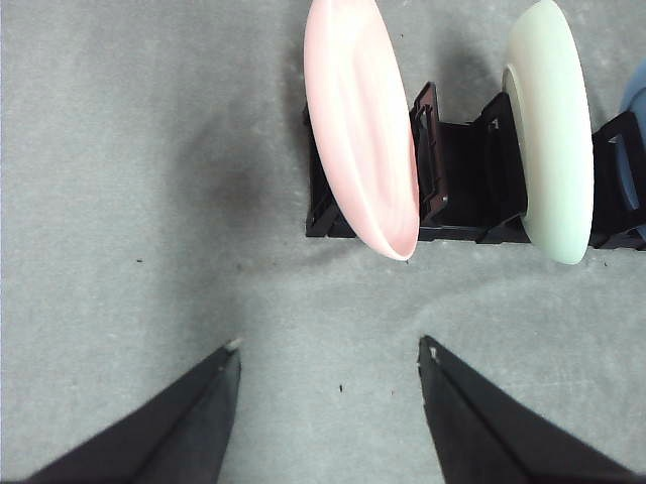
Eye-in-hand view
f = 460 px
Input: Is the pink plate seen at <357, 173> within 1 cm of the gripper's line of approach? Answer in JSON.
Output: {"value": false}
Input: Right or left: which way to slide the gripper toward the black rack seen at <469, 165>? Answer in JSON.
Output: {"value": "right"}
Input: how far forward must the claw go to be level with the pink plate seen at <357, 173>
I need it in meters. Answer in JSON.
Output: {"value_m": 0.139}
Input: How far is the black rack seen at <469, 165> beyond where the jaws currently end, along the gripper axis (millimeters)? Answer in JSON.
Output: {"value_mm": 330}
